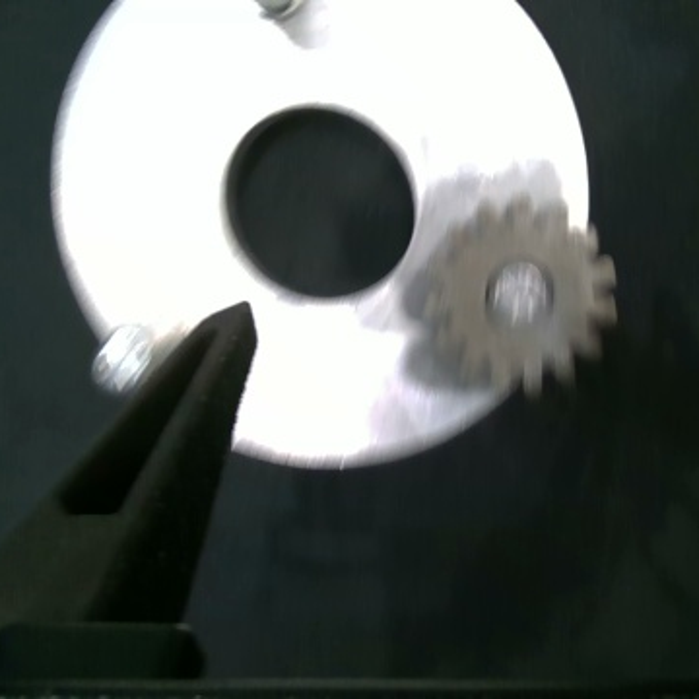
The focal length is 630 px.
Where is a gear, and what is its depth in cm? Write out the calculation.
Pixel: (517, 301)
Endpoints: (452, 354), (595, 232)
Size in the image = √((595 − 452)² + (354 − 232)²) = 188 px
True size ≈ 4.4 cm
Distance from the camera = focal length × true size / size in the image = 630 × 4.4 / 188 = 14.7 cm
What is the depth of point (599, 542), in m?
0.187
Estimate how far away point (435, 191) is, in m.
0.164
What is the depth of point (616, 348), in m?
0.174
